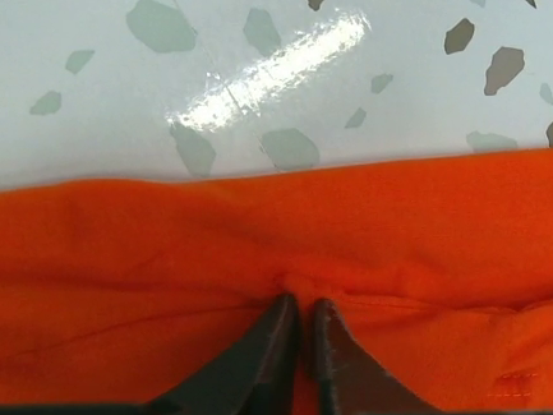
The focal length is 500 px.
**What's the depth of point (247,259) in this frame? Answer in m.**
0.151 m.

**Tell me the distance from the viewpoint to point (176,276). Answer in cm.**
Looks like 14.7 cm.

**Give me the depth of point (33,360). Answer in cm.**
About 13.9 cm.

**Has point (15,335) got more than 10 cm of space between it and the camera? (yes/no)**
yes

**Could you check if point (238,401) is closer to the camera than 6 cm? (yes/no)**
no

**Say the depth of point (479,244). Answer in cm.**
16.6 cm or so.

